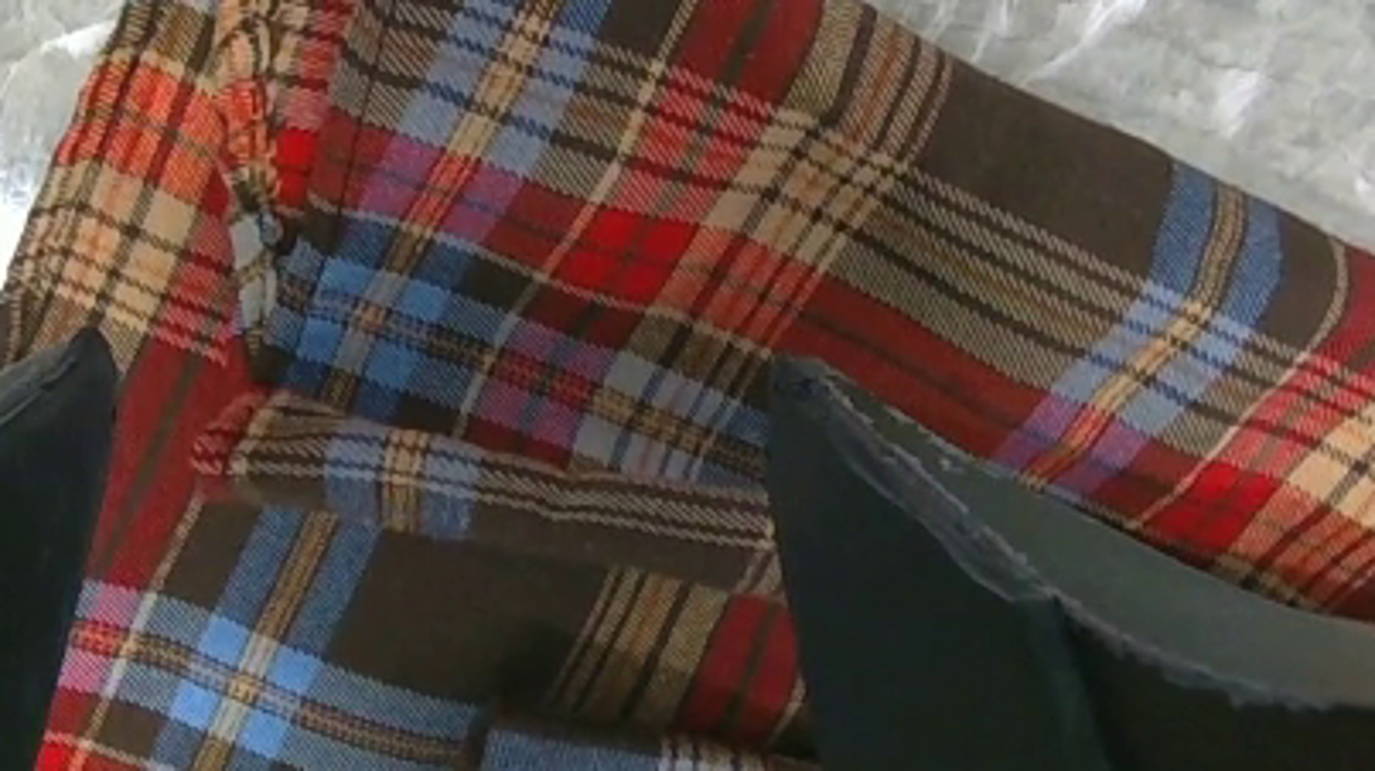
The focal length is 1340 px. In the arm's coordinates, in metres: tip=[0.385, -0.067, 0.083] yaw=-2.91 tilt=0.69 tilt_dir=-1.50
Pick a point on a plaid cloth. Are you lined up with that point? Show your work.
Plaid cloth: at (462, 179)
Spot straight below the gripper: (407, 262)
Offset right in the picture ≈ 0.008 m
Offset up in the picture ≈ 0.015 m
Picture right, in the arm's axes = (cos(yaw), sin(yaw)) = (cos(-2.91), sin(-2.91)) = (-0.973, -0.230)
Picture up, in the arm's axes = (-sin(yaw), cos(yaw)) = (0.230, -0.973)
Move = offset right * picture right + offset up * picture up = 0.008 * (-0.973, -0.230) + 0.015 * (0.230, -0.973) = (-0.004, -0.016) m
New position = tip + move = (0.385, -0.067) + (-0.004, -0.016) = (0.381, -0.083) m
Length of the move = sqrt((-0.004)^2 + (-0.016)^2) = 0.016 m
Lined up (within 0.02 m)? 0.016 < 0.02, so yes
